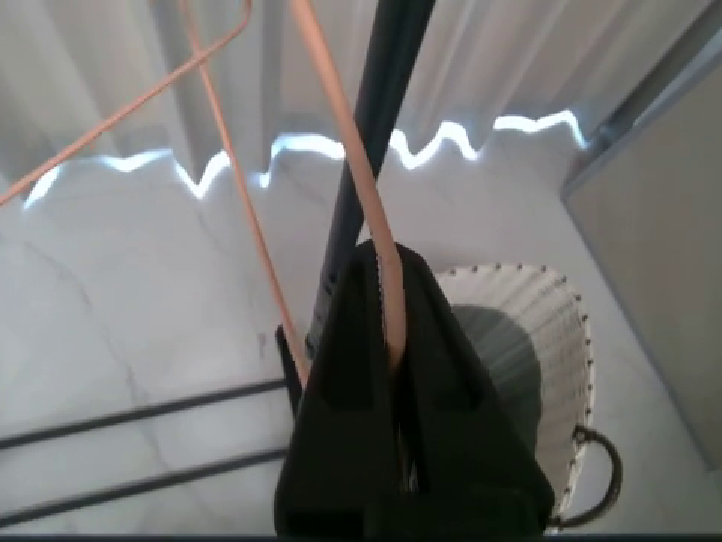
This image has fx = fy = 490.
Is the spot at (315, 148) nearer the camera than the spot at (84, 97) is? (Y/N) N
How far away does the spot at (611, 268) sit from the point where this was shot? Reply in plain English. It's 130.8 centimetres away.
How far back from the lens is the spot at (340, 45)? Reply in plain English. 101.7 centimetres from the camera.
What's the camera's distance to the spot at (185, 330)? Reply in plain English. Around 107.7 centimetres.
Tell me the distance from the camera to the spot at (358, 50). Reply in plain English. Around 103.7 centimetres.
